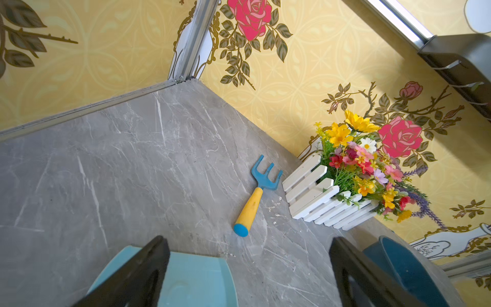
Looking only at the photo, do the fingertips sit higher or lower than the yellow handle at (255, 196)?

Lower

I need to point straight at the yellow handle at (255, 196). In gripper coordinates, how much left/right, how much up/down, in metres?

0.016 metres right and 0.134 metres down

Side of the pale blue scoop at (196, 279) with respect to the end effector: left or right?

Left

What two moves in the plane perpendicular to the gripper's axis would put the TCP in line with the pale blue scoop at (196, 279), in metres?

0.060 metres left and 0.135 metres down

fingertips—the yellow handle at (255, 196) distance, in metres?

About 0.233 metres

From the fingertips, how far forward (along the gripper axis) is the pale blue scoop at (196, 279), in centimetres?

About 5.5 centimetres

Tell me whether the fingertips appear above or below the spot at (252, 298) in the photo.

Above

